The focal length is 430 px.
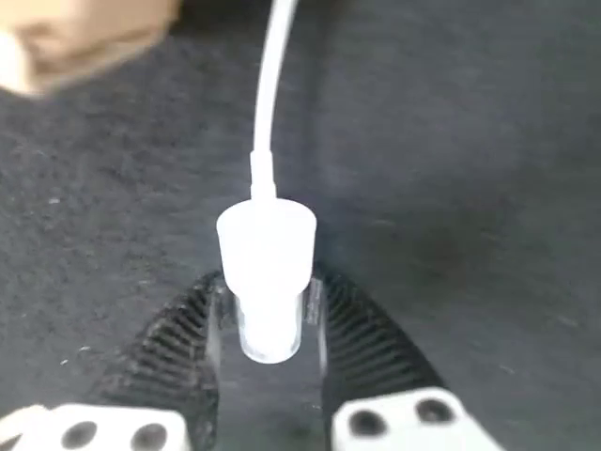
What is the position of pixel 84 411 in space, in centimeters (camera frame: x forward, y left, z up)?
(7.8, 3.8, -3.4)

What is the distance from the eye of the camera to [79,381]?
0.158 meters

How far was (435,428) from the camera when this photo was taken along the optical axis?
7.5cm

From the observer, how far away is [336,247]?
126 millimetres

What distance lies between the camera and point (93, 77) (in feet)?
0.341

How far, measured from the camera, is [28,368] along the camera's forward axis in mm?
155

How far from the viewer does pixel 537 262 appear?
0.124m

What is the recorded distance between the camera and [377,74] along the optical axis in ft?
0.333

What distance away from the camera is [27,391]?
160 millimetres

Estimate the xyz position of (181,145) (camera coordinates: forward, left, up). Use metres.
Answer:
(0.113, 0.030, 0.020)

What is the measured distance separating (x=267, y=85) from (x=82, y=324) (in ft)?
0.332

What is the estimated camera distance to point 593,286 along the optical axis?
127 mm

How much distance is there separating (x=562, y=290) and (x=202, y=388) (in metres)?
0.108

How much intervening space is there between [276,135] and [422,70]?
1.51 inches

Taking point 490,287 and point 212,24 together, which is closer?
point 212,24

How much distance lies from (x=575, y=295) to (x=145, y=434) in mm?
124

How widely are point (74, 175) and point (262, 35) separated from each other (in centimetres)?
6.3

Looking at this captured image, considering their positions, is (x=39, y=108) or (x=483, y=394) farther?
(x=483, y=394)

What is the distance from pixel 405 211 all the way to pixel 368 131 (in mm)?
26

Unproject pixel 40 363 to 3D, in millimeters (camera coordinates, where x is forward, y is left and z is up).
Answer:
(152, 91, -51)
